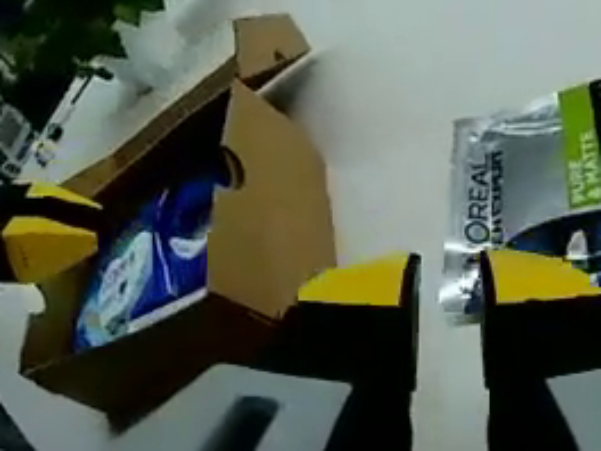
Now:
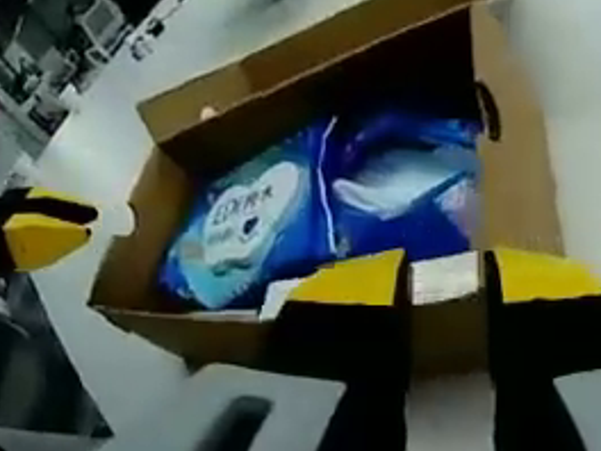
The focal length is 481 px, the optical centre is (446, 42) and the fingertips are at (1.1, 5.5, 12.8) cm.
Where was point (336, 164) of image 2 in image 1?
[168, 226]
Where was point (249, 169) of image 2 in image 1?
[120, 244]
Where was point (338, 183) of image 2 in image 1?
[171, 241]
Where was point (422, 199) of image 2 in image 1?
[203, 245]
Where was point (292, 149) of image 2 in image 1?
[143, 220]
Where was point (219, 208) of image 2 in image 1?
[106, 279]
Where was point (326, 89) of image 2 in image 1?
[155, 168]
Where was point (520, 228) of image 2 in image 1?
[263, 261]
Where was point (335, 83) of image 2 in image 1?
[159, 162]
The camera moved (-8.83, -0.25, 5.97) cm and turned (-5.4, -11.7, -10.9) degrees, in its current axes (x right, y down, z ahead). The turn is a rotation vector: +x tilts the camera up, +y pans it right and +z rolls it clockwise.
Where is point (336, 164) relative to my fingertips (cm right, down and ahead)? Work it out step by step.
Match in image 1: (168, 226)
Lens distortion: too large to triangulate
Depth ≈ 25.9 cm
Right of the camera ≈ -6.2 cm
Down from the camera ≈ 6.9 cm
Offset = (right, down, depth) − fingertips = (-6.2, 6.9, 25.9) − (1.1, 5.5, 12.8) = (-7.3, 1.4, 13.1) cm
Between the fingers? no
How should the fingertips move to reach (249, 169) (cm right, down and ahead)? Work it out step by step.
Match in image 1: (120, 244)
Lens distortion: too large to triangulate
Depth ≈ 32.0 cm
Right of the camera ≈ -14.3 cm
Down from the camera ≈ 9.3 cm
Offset = (right, down, depth) − fingertips = (-14.3, 9.3, 32.0) − (1.1, 5.5, 12.8) = (-15.4, 3.8, 19.2) cm
Between the fingers? no
